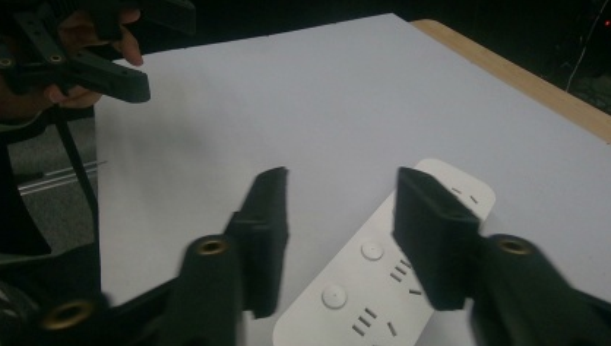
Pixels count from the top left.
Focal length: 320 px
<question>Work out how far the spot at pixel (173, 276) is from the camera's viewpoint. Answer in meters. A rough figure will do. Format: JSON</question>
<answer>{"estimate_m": 0.23}</answer>
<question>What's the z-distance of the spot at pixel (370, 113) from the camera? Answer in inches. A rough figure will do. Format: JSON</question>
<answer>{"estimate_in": 15}</answer>
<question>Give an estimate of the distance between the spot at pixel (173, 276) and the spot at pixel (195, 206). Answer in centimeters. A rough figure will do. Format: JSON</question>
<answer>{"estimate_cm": 6}</answer>
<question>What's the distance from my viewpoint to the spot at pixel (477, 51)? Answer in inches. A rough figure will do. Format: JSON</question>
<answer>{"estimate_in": 21}</answer>
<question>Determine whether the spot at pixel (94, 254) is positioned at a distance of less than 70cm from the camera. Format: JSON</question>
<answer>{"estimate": true}</answer>
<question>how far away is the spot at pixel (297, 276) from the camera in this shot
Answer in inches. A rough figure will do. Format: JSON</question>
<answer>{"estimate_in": 9}</answer>
